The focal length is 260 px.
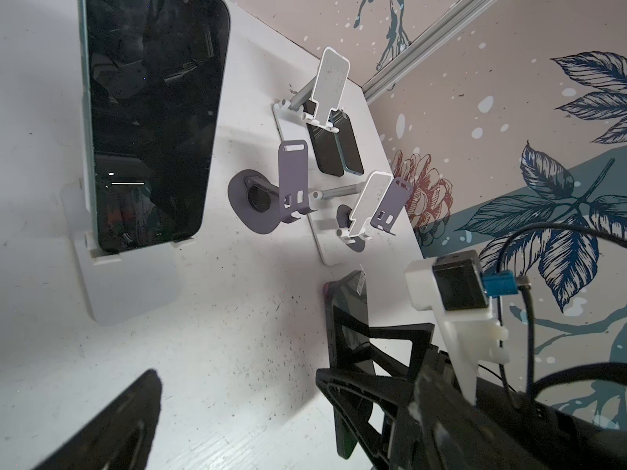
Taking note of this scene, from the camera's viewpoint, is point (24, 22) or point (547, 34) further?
point (547, 34)

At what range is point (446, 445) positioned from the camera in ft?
0.28

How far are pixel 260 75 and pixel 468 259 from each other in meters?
0.42

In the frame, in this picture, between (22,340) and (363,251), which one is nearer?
(22,340)

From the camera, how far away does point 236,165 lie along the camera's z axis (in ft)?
1.10

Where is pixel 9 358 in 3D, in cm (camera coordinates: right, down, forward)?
(-19.0, 7.3, 14.8)

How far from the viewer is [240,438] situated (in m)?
0.24

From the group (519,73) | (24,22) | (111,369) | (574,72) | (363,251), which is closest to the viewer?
(111,369)

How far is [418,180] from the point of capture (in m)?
0.77

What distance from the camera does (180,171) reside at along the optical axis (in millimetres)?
165

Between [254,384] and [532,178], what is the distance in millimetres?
682

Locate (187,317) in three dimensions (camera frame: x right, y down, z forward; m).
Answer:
(-0.117, 0.071, 0.234)

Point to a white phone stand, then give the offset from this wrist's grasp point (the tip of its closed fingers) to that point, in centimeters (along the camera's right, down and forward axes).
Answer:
(128,293), offset (-14.0, -0.5, 10.6)

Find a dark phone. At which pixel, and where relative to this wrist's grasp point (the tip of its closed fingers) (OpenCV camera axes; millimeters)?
(152, 122), offset (-79, -108, 43)

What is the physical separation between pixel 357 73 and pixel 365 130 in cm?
20.2

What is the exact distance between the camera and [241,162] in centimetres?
34.4

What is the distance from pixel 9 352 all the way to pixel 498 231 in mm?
803

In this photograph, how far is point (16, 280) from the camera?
159 millimetres

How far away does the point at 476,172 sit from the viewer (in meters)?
0.68
